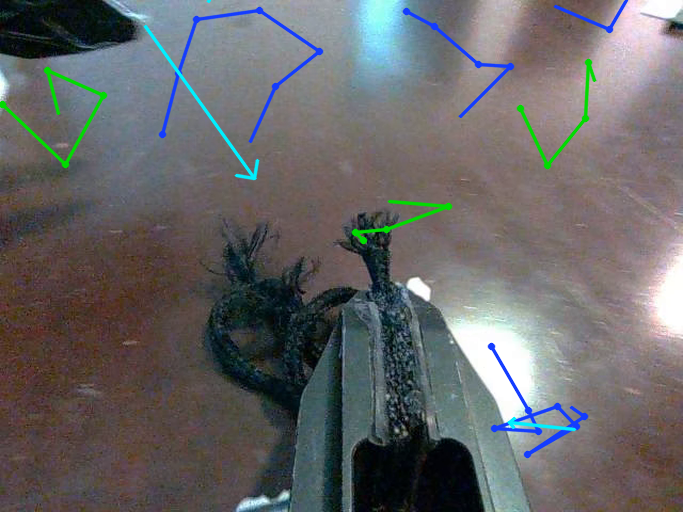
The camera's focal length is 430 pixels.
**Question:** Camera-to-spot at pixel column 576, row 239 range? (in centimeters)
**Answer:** The depth is 16.2 cm.

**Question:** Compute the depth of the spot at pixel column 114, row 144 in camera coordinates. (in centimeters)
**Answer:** Maybe 20.0 cm.

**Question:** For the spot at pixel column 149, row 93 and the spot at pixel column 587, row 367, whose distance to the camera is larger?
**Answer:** The more distant is the spot at pixel column 149, row 93.

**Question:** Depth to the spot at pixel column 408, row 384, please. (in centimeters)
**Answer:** 7.2 cm, roughly.

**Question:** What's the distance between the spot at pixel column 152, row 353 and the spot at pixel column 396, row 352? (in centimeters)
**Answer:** Around 7.4 cm.

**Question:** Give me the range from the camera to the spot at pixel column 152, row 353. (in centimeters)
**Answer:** Depth: 11.7 cm.

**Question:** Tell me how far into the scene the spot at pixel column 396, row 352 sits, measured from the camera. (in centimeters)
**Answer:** 7.8 cm.

